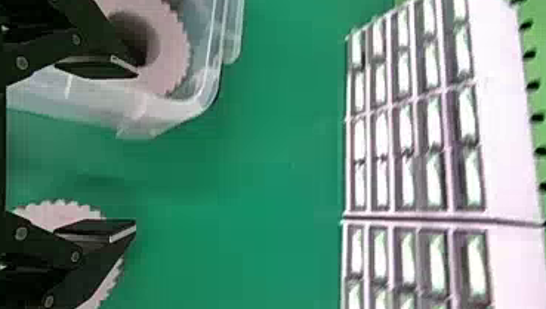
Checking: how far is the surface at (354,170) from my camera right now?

52.1 cm

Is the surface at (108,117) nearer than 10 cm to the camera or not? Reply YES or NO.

NO

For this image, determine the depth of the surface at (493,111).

39.0 cm

